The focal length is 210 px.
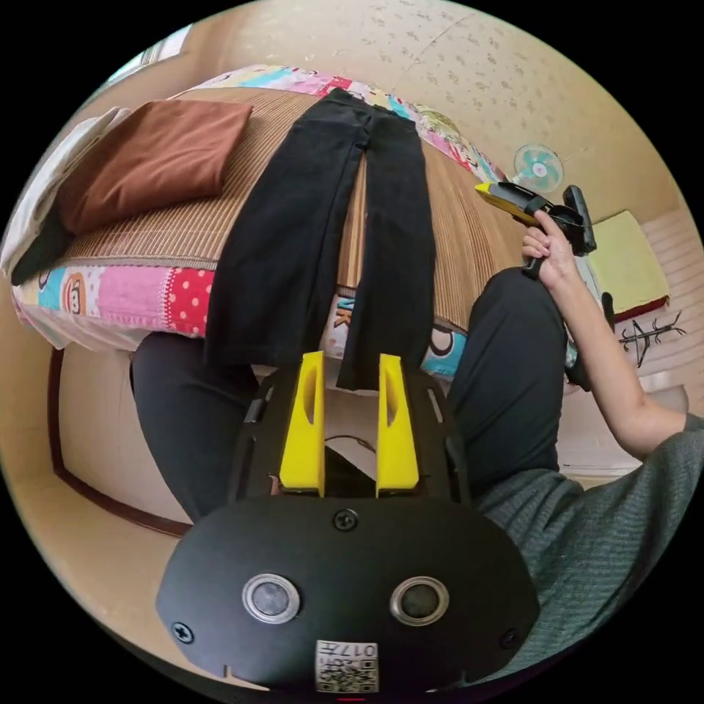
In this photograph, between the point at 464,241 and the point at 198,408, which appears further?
the point at 464,241

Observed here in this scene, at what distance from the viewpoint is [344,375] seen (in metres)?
0.258

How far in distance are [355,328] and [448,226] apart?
37.0 cm

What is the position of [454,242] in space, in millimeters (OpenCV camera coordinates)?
(221, -257, 384)

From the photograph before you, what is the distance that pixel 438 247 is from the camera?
0.355 metres

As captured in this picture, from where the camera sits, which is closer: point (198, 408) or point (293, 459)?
point (293, 459)

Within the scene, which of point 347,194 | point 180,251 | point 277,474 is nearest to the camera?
point 277,474

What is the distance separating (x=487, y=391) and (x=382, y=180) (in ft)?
1.452

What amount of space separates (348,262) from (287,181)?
0.537ft

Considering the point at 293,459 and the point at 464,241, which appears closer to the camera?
the point at 293,459

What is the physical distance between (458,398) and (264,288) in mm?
339

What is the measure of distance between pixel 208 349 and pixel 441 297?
351 mm

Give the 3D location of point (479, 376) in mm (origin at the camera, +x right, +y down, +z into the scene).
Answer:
(199, 28, 295)

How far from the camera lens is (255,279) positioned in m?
0.202

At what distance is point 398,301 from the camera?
283 millimetres

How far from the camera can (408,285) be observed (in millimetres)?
296

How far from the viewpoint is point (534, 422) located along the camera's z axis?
8.82 inches

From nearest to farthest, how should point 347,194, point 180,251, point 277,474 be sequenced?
point 277,474
point 180,251
point 347,194

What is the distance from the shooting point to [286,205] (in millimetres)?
221

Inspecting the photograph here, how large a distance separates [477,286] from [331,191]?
1.151ft

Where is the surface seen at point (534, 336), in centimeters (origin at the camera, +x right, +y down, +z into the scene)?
(26.7, -3.4, 23.6)

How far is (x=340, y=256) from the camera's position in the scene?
25.5cm

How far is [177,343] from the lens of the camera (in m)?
0.197
